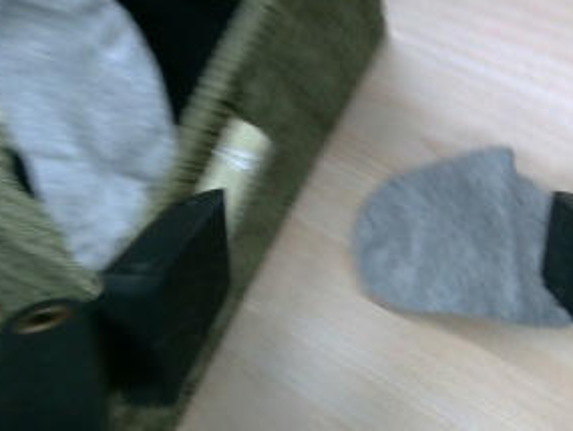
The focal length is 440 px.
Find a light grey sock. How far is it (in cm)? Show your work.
Location: (67, 63)
Opposite edges: (12, 142), (160, 79)
Span in the image = √((160 − 12)² + (142 − 79)²) = 161 px
Real span ≈ 7.7 cm
Distance from the camera = focal length × real span ÷ span in the image = 440 × 7.7 ÷ 161 = 21.0 cm
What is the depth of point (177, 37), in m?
0.235
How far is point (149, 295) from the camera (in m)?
0.061
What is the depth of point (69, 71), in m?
0.212
